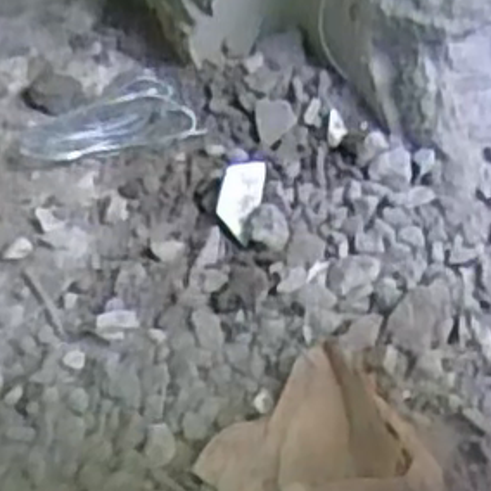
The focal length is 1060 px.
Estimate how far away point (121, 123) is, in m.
0.84
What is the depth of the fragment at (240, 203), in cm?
78.1
